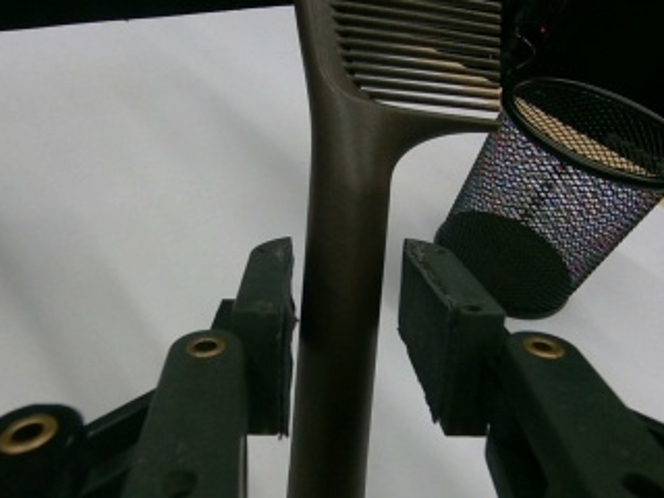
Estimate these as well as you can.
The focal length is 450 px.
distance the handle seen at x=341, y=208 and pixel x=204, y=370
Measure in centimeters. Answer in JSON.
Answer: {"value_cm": 4.3}
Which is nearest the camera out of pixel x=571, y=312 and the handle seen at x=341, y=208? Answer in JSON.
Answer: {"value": "handle seen at x=341, y=208"}
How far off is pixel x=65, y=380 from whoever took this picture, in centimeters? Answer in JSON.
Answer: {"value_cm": 17.5}
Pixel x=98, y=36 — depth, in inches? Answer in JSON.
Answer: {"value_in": 15.0}
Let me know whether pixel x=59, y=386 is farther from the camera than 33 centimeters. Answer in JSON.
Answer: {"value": false}
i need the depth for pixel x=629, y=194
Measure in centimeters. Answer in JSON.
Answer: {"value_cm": 18.8}
